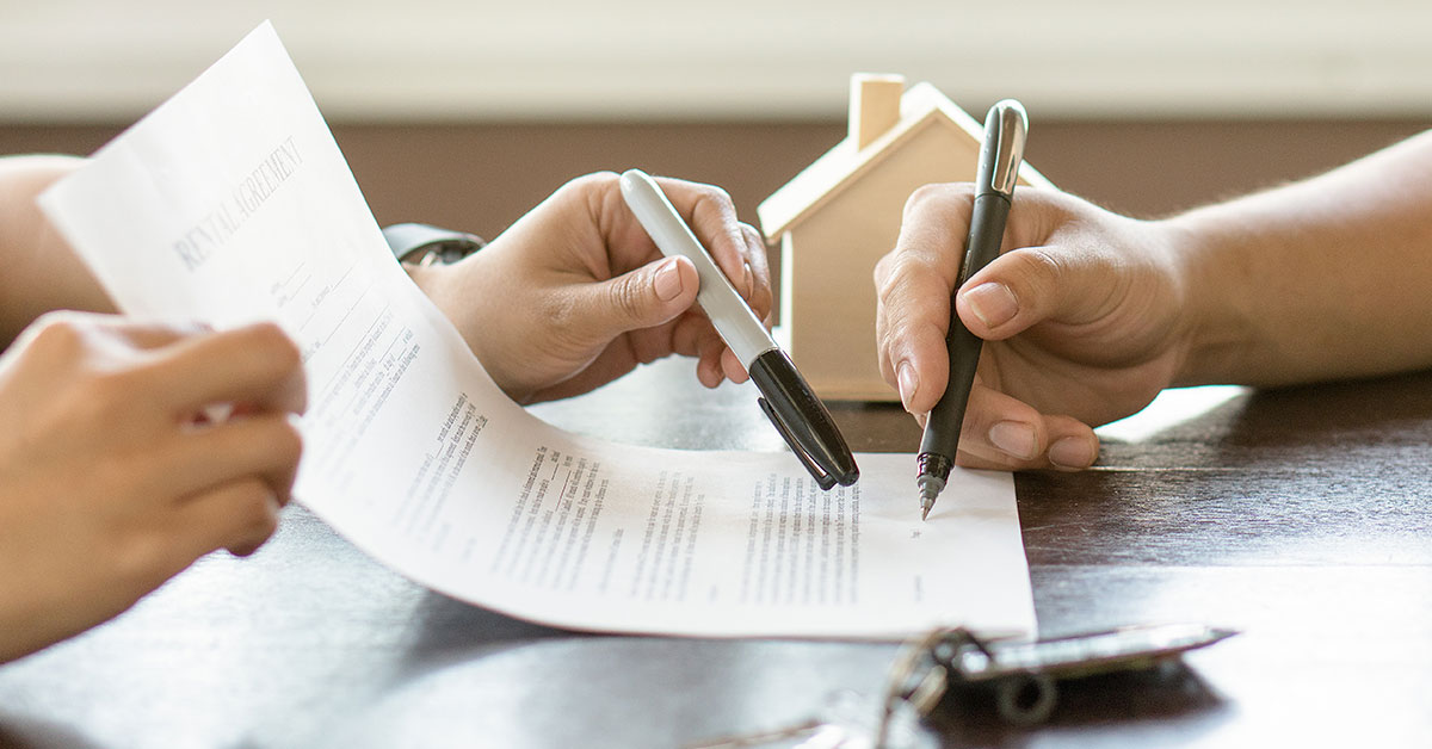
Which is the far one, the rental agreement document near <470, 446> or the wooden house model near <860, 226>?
wooden house model

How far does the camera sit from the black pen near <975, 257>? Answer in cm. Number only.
60.7

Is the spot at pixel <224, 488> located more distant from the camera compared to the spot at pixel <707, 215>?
nope

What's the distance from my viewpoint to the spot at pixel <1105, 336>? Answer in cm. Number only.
63.4

